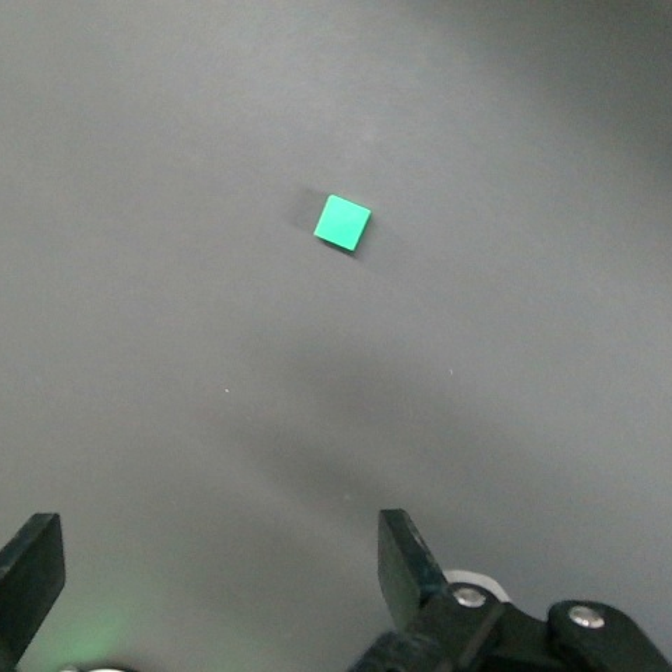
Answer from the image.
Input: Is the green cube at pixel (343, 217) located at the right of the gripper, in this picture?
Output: Yes.
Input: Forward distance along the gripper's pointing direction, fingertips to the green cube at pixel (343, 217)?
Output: 30.1 centimeters.
